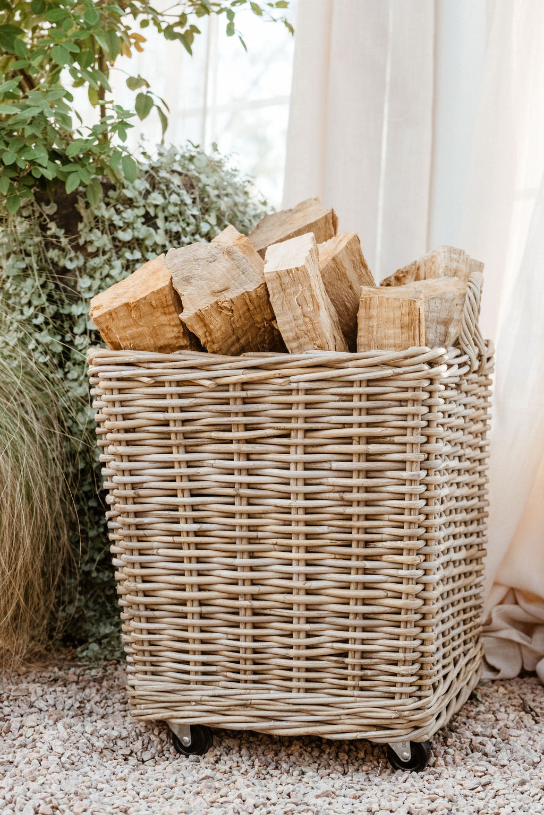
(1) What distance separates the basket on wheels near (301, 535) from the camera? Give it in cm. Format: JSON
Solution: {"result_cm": 133.9}
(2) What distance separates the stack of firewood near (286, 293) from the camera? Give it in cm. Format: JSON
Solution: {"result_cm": 130.1}
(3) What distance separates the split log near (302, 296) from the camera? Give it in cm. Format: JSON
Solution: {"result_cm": 129.7}
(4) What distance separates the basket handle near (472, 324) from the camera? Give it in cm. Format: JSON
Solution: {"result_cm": 143.5}
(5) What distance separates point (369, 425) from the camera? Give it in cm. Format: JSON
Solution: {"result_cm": 130.9}
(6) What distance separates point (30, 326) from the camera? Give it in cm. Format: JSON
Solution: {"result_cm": 179.9}
